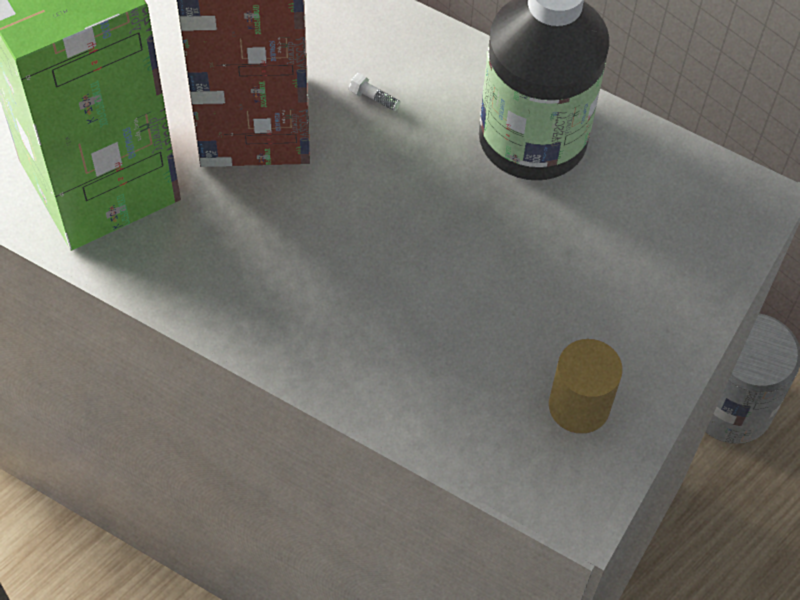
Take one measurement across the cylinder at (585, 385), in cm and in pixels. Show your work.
Physical span ~ 3.3 cm
Edges: (554, 378), (615, 393)
Apparent span = sqrt((615 - 554)**2 + (393 - 378)**2) = 63 px
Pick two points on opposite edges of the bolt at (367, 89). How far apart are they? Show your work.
Physical span ~ 3.3 cm
Edges: (351, 80), (397, 106)
Apparent span = sqrt((397 - 351)**2 + (106 - 80)**2) = 53 px
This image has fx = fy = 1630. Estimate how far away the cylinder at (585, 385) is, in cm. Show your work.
Depth = focal length * physical span / apparent span = 1630 * 3.3 / 63 = 85.4 cm
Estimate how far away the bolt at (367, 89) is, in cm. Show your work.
Depth = focal length * physical span / apparent span = 1630 * 3.3 / 53 = 101.5 cm
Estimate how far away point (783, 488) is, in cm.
140.3
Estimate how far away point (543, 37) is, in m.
0.90
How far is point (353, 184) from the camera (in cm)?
99.3
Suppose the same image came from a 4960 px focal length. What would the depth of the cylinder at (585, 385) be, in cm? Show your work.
Depth = focal length * physical span / apparent span = 4960 * 3.3 / 63 = 259.8 cm
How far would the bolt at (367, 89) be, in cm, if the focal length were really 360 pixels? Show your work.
Depth = focal length * physical span / apparent span = 360 * 3.3 / 53 = 22.4 cm
